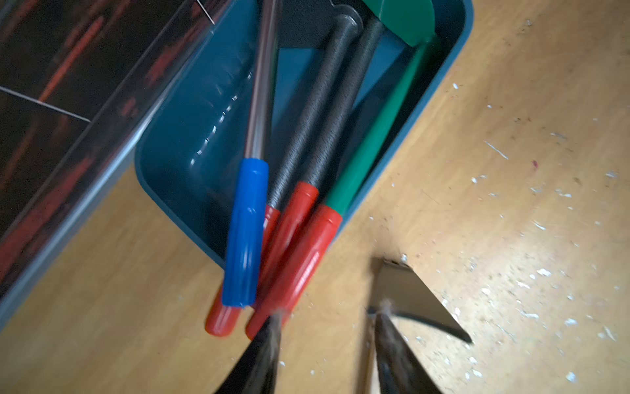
For my depth test, please say which of the blue-gripped hoe at (x=245, y=231) and point (x=475, y=202) is the farther object.
Answer: point (x=475, y=202)
Give the depth of point (x=527, y=88) relative to the camera.
Answer: approx. 25.9 cm
Give me the range from the camera to point (x=436, y=223).
Answer: approx. 25.9 cm
Point (x=405, y=38) closer than 20 cm to the lens? Answer yes or no.
Answer: no
i need the depth for point (x=542, y=142)
Answer: approx. 25.0 cm
Find the distance between point (x=531, y=203) and the camera.
Answer: approx. 24.5 cm
Camera-to-point (x=73, y=244) range?
Answer: approx. 34.5 cm
